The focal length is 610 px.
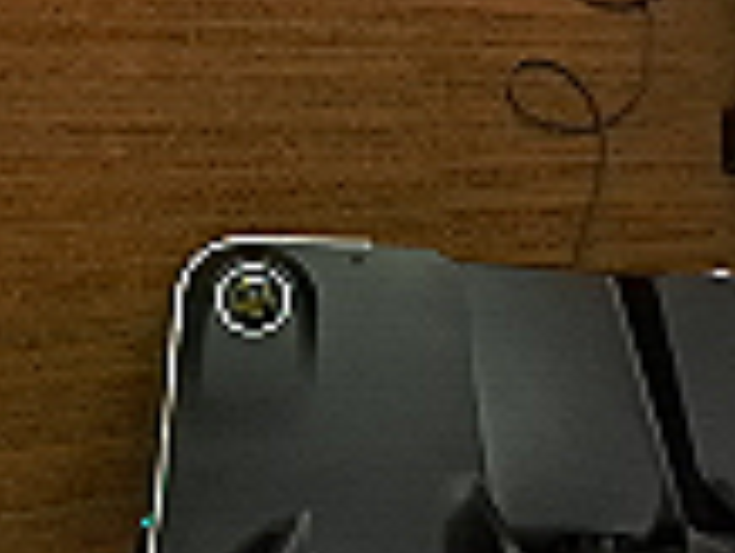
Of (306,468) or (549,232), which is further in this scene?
(549,232)

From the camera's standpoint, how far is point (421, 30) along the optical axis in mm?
853

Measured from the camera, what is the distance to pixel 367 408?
452mm

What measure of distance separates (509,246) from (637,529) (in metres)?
0.270

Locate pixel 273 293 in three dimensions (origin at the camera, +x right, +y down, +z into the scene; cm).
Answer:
(-7.1, 1.3, 47.0)

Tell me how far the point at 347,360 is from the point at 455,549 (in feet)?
0.503

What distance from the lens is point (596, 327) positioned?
0.549 m

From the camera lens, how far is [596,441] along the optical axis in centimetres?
49.7

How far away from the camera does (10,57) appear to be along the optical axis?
2.447ft

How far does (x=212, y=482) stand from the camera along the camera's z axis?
0.421 metres

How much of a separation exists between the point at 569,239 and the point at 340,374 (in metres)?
0.292

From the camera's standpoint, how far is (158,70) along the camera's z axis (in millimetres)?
730

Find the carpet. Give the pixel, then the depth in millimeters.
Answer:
[77, 131], 676 millimeters

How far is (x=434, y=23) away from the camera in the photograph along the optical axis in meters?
0.867

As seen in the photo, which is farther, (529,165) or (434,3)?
(434,3)

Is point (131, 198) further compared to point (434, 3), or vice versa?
point (434, 3)

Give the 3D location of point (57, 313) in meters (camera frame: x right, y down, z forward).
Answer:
(-0.258, 0.031, 0.524)

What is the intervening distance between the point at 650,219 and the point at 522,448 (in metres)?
0.313
